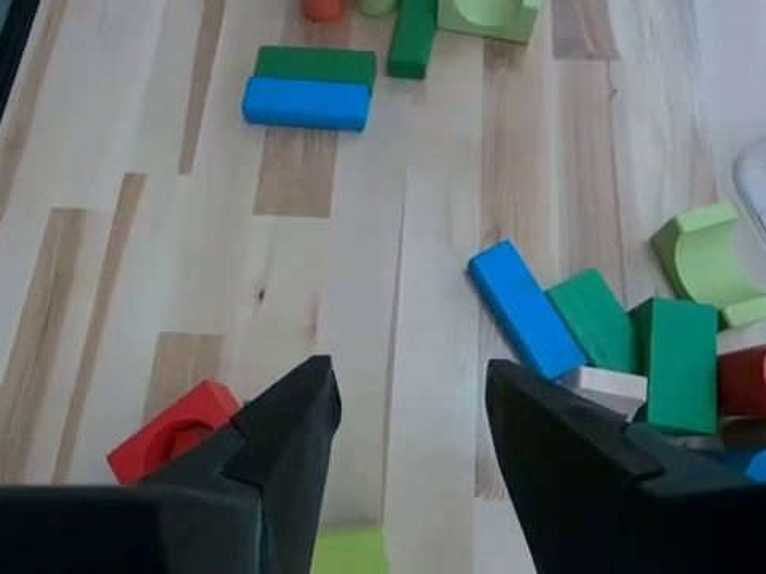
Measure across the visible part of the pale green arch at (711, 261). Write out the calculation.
Physical span ~ 6.1 cm
Edges: (683, 212), (747, 324)
Apparent span = sqrt((747 - 683)**2 + (324 - 212)**2) = 129 px
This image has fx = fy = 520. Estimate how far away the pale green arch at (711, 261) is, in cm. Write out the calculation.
Depth = focal length * physical span / apparent span = 520 * 6.1 / 129 = 24.6 cm
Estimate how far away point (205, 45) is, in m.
0.350
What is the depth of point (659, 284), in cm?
27.6
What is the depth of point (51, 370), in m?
0.290
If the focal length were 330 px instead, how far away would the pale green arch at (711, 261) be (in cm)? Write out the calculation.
Depth = focal length * physical span / apparent span = 330 * 6.1 / 129 = 15.6 cm
